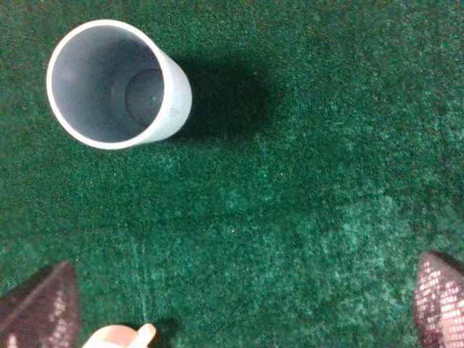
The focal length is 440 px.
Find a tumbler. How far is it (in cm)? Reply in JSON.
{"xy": [117, 83], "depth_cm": 35.0}
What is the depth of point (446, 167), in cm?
35.6
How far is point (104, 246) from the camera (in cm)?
38.0
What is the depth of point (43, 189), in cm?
37.9
